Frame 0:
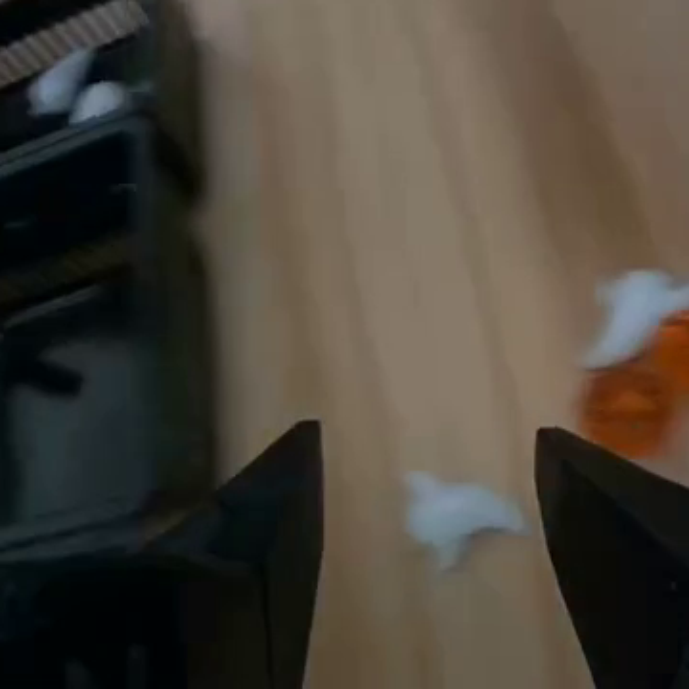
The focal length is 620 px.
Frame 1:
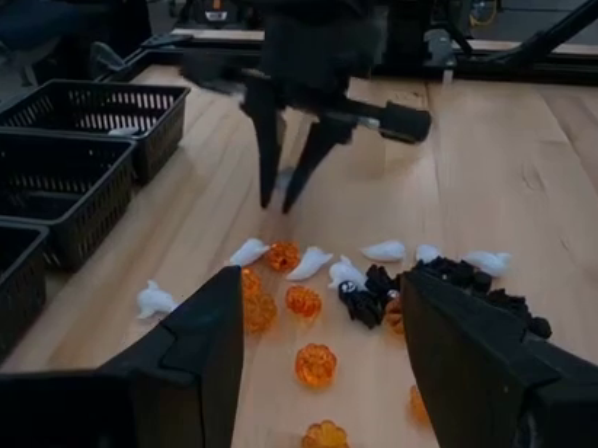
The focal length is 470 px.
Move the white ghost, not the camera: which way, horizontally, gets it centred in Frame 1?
right
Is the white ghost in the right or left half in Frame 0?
right
